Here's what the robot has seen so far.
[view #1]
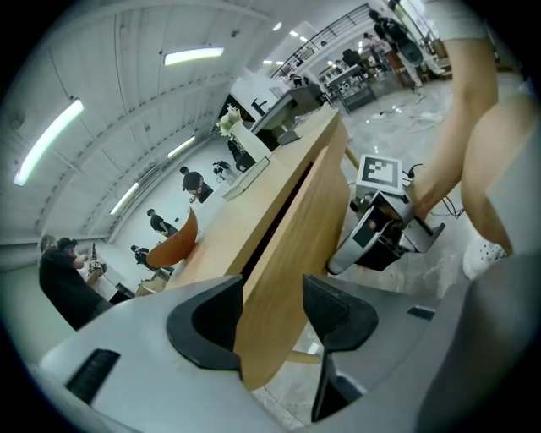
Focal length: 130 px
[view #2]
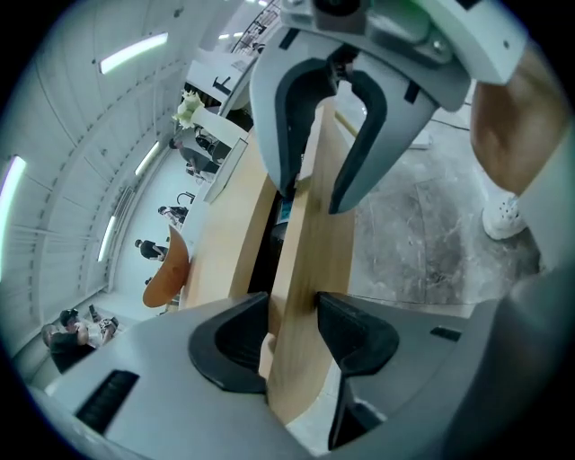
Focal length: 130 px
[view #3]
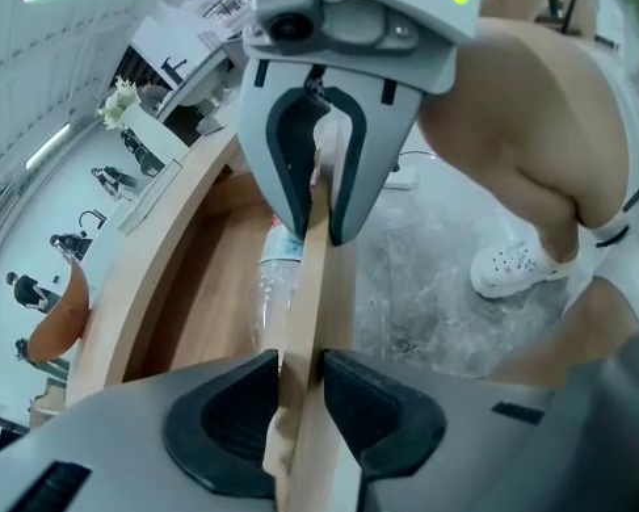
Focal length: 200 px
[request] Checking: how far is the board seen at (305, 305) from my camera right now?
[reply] 0.4ft
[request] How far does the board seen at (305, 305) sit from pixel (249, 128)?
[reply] 0.3ft
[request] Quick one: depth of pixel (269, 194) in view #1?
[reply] 0.6ft
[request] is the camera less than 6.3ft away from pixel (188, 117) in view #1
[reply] no
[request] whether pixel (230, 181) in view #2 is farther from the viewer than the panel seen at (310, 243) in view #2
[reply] yes
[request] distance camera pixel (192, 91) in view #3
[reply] 2.7ft
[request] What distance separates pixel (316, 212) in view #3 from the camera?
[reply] 0.4ft
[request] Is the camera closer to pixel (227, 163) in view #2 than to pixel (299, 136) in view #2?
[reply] no
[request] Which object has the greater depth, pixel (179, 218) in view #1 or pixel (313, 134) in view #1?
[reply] pixel (179, 218) in view #1
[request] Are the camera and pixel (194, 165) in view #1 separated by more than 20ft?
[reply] no
